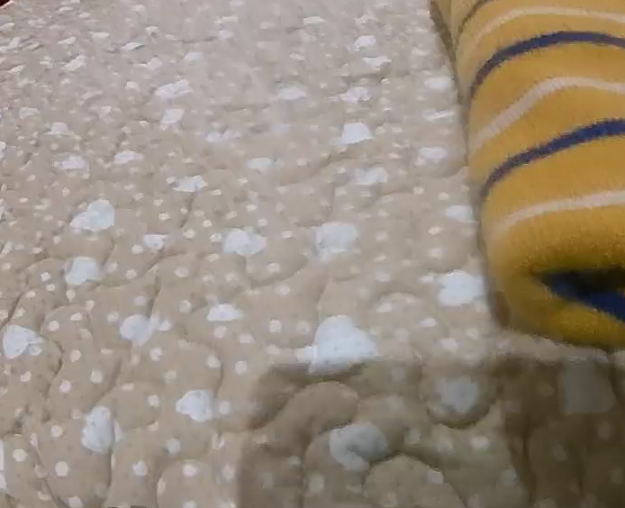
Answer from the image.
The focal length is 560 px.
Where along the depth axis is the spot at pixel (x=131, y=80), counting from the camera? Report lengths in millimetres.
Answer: 275 millimetres.
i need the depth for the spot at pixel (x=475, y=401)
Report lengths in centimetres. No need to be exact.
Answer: 12 centimetres.
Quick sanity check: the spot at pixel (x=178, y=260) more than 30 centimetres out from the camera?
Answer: No.
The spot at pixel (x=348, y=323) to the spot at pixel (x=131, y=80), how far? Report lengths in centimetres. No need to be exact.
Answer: 20 centimetres.
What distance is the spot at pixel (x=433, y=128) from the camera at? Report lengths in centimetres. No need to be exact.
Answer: 21 centimetres.
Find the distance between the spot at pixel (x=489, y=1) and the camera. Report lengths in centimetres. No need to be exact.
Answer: 17 centimetres.
